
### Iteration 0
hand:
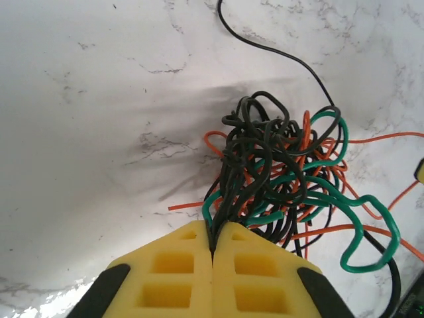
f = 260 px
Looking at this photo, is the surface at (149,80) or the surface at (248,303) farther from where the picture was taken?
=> surface at (149,80)
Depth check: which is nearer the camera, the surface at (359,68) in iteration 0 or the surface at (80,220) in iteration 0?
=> surface at (80,220) in iteration 0
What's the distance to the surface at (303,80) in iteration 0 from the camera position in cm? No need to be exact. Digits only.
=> 20

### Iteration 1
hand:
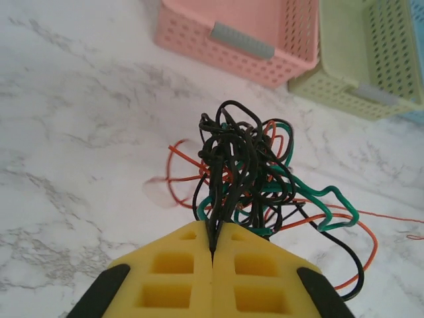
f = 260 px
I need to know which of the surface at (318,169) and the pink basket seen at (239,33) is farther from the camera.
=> surface at (318,169)

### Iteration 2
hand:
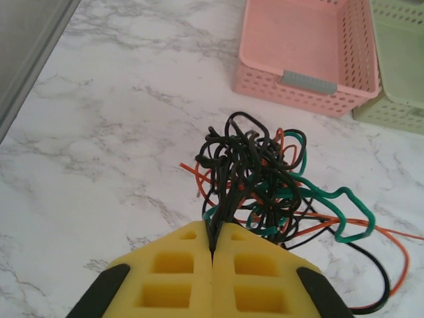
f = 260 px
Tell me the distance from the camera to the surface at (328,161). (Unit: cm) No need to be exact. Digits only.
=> 41
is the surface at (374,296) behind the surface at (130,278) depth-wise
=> Yes.
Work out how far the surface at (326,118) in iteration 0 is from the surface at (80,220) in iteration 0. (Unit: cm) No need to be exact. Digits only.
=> 20
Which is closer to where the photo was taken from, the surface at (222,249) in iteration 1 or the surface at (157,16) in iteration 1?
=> surface at (222,249) in iteration 1
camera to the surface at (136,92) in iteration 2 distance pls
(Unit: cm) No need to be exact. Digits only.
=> 41
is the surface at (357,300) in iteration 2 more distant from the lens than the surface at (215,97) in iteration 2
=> No.
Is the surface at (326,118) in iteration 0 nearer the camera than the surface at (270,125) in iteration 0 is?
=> No.
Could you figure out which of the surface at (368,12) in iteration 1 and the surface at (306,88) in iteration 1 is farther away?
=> surface at (368,12) in iteration 1
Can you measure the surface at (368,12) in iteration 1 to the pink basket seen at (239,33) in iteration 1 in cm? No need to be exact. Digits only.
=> 41
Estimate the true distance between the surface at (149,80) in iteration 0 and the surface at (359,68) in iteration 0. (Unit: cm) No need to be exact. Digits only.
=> 22
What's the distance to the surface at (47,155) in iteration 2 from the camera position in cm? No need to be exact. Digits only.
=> 35
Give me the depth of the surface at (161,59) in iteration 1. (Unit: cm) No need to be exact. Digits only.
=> 34
